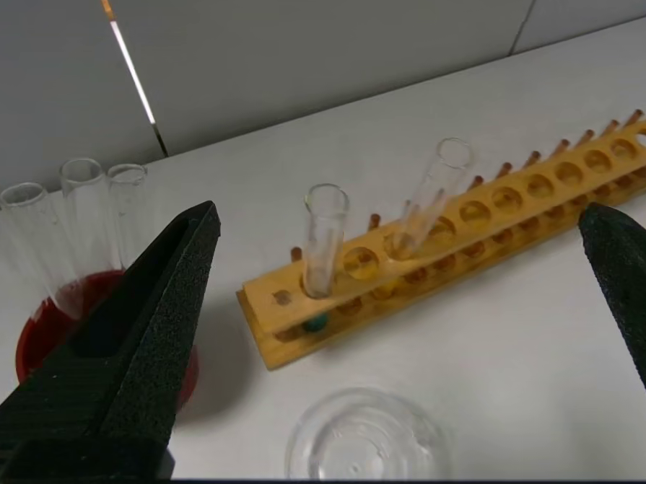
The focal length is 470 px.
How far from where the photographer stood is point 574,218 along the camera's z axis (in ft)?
1.325

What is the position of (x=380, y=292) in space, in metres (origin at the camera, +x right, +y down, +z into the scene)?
(0.045, 0.039, 0.361)

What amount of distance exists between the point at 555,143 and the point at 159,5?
0.386m

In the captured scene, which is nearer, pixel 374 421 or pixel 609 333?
pixel 374 421

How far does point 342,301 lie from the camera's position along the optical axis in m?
0.283

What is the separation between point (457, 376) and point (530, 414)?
0.058 m

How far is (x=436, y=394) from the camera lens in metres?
0.340

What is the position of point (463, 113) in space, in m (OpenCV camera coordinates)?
(0.150, -0.136, 0.480)

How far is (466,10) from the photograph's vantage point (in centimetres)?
45.1

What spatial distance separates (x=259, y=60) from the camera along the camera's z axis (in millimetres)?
407

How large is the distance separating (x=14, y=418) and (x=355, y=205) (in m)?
0.362

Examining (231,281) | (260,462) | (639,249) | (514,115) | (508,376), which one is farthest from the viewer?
(514,115)

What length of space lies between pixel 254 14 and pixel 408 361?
0.296 meters

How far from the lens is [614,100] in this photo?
0.498 m

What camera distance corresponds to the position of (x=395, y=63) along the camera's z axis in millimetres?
476

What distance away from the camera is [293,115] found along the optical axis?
0.481 m

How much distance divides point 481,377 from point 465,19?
0.353 m

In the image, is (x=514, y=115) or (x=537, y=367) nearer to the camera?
(x=537, y=367)

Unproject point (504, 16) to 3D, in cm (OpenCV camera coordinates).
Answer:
(19.6, -24.3, 47.8)

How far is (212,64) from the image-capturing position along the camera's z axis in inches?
15.44

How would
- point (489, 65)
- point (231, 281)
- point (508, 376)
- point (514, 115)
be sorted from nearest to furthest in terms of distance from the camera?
point (508, 376) → point (231, 281) → point (514, 115) → point (489, 65)

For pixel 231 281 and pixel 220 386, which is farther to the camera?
pixel 231 281

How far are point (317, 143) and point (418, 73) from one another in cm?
15.2
